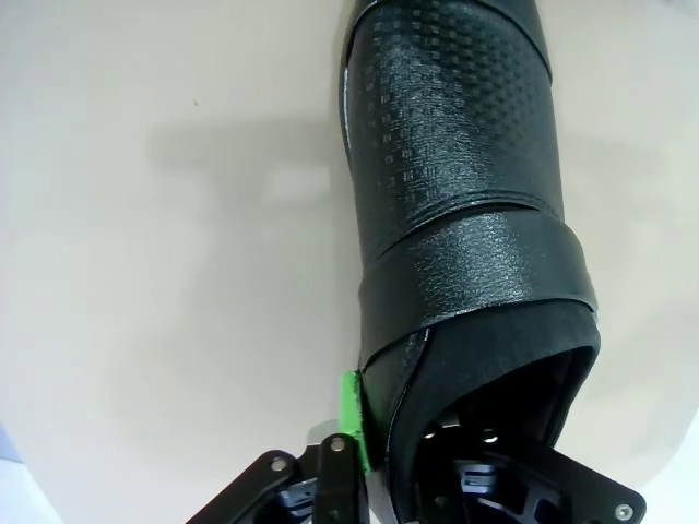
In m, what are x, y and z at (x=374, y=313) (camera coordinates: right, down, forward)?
(0.004, 0.008, 0.104)

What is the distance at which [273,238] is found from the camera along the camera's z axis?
0.160 metres

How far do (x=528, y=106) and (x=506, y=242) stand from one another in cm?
5.2

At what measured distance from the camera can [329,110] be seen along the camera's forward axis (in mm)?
146

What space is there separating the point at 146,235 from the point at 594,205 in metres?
0.217

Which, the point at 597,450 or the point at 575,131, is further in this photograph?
the point at 597,450

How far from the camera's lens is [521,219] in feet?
0.302

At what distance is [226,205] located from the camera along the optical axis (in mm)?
152

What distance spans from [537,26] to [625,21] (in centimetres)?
9.4

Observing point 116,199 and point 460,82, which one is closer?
point 460,82

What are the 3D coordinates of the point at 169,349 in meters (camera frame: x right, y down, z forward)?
(-0.088, 0.031, 0.169)

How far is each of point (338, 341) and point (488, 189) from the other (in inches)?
4.26

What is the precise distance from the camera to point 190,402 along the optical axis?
0.180 m

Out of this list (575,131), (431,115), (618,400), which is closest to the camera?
(431,115)

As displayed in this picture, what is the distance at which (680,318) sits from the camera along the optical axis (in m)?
0.224

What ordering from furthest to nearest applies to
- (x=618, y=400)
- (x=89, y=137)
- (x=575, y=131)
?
(x=618, y=400) → (x=575, y=131) → (x=89, y=137)

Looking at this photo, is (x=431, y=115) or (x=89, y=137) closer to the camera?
(x=431, y=115)

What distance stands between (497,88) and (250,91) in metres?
0.092

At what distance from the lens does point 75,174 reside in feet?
0.441

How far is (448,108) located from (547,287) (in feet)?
0.183

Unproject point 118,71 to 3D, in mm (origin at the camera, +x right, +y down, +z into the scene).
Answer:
(-97, -86, 124)

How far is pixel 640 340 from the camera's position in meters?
0.221

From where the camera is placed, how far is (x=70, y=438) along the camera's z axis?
0.177m
